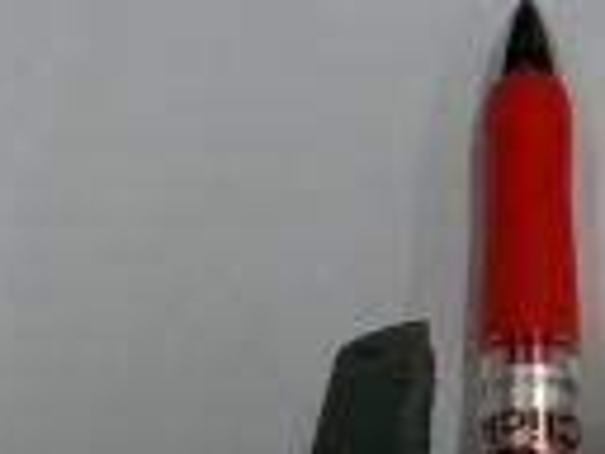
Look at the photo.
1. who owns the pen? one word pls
Unknown
2. Tell me the distance between the camera and the spot at pixel (120,148). Tell me briefly.
Its depth is about 14.6 cm.
3. Taking depth into account, what's the distance between the red pen @ (527,361) and the spot at pixel (290,390)? Tell me briefly.
~3.0 cm
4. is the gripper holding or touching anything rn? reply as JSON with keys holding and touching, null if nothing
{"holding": null, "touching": null}
5. What's the camera depth reading for the spot at pixel (432,54)? Tell me briefly.
Roughly 14.9 cm.
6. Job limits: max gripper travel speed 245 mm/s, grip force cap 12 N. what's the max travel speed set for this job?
The max gripper travel speed is set to 245 mm/s.
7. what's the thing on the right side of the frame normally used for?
It's a pen, normally used for writing.
8. Tell me if the red pen @ (527,361) is nearer to the camera than 25 cm. Write 1 for yes and 0 for no.
1
